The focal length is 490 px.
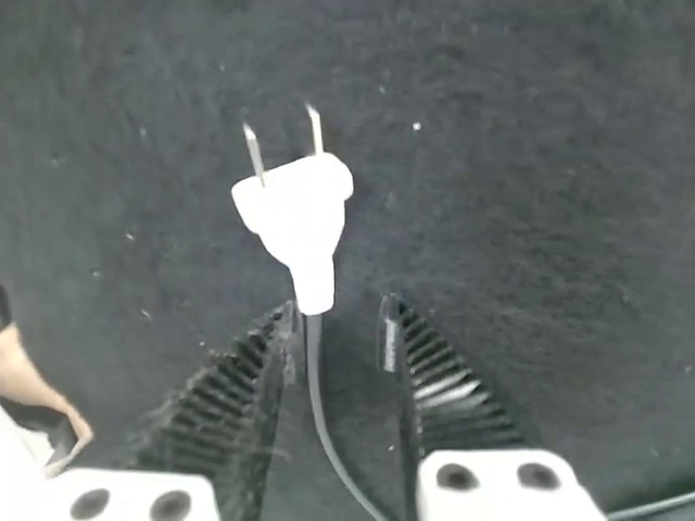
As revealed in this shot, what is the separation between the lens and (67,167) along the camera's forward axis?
0.372ft

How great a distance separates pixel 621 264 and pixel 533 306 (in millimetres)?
22

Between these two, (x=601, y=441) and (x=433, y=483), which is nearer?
(x=433, y=483)

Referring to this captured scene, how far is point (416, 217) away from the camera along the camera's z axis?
0.374 feet

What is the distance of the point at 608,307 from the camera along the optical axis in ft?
0.402

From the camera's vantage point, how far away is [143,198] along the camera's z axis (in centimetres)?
11.6

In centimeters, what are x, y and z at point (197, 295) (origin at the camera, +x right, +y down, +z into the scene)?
(-3.8, 1.1, 12.8)

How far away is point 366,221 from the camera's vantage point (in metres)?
0.115

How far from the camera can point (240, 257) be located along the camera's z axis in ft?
0.400

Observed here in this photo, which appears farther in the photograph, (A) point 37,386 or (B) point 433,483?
(A) point 37,386

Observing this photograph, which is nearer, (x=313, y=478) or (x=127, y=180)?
(x=127, y=180)

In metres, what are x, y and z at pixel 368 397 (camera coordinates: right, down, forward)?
(0.008, 0.041, 0.142)

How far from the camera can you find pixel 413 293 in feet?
0.406

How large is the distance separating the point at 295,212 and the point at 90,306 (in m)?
0.067

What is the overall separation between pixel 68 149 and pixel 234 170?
0.037 metres

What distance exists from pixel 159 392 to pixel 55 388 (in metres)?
0.031

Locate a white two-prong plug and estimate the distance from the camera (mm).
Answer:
[292,216], 104 mm

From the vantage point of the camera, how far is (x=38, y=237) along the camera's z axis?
0.402 ft
